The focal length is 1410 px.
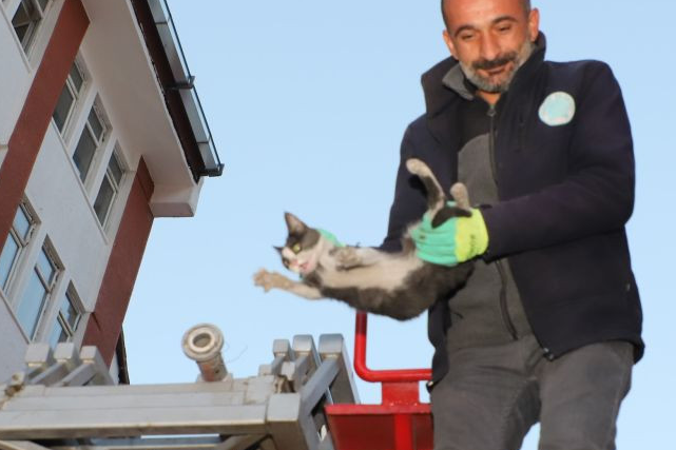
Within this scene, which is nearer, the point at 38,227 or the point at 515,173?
the point at 515,173

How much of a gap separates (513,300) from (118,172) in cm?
2144

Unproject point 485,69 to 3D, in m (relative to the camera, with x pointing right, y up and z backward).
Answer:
(0.52, 0.55, -5.02)

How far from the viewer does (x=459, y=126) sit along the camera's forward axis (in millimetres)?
5219

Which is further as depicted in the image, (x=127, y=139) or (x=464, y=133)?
(x=127, y=139)

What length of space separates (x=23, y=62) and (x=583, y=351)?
17.9m

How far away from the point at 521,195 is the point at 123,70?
2015 centimetres

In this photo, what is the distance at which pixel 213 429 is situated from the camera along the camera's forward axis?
5441 mm

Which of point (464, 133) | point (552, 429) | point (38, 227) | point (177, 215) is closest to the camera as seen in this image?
point (552, 429)

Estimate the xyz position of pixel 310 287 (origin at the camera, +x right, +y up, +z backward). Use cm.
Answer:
(-9, -21, -484)

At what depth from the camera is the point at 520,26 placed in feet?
16.4

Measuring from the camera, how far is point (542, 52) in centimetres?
513

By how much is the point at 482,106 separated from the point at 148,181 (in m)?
21.6

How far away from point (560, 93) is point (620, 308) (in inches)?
31.3

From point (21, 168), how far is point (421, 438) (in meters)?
15.9

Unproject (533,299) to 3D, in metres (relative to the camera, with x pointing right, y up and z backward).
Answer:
(0.65, -0.25, -4.65)

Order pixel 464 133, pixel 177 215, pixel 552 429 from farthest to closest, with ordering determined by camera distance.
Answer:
pixel 177 215, pixel 464 133, pixel 552 429

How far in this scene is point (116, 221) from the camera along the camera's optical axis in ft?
81.7

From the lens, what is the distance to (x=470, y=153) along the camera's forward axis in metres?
5.13

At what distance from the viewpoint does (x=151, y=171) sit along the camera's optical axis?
26417mm

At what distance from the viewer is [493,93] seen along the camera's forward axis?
5106 mm

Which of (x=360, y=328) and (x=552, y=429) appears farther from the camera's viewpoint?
(x=360, y=328)

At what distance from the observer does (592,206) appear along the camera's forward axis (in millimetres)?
4576
